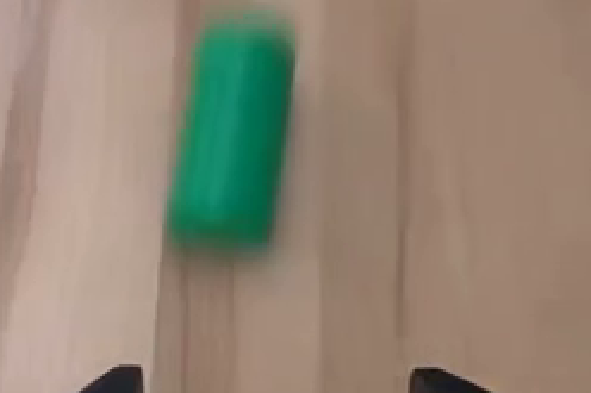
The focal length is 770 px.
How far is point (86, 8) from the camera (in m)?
0.246
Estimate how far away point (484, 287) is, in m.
0.239
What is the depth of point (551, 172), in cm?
25.1
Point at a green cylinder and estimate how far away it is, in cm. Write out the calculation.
Pixel: (232, 163)
Endpoints: (183, 122), (284, 139)
Apparent span = √((284 - 183)² + (139 - 122)²) = 102 px
True span ≈ 2.9 cm
Distance = focal length · true span / apparent span = 770 · 2.9 / 102 = 21.9 cm
